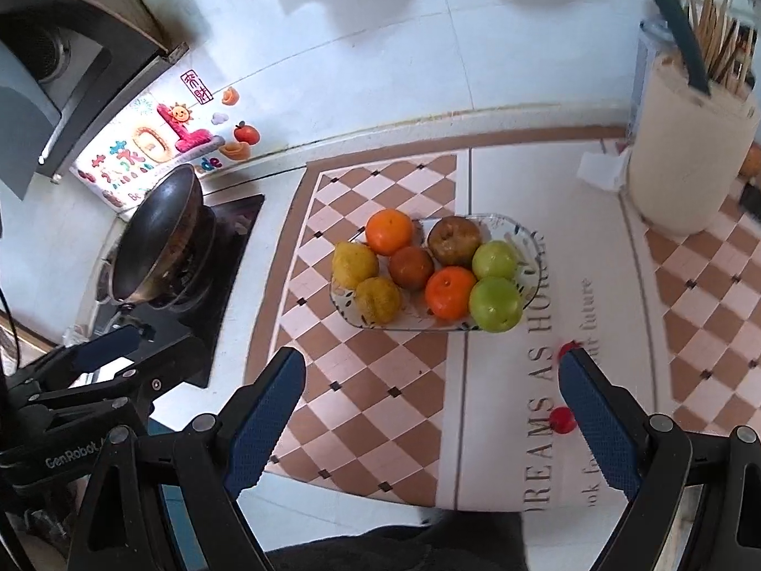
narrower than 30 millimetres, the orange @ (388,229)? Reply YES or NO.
NO
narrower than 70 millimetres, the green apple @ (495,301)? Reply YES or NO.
YES
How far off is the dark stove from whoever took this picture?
529 millimetres
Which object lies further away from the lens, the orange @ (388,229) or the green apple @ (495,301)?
The orange
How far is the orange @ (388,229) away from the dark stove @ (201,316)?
418 millimetres
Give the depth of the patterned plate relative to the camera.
422 millimetres
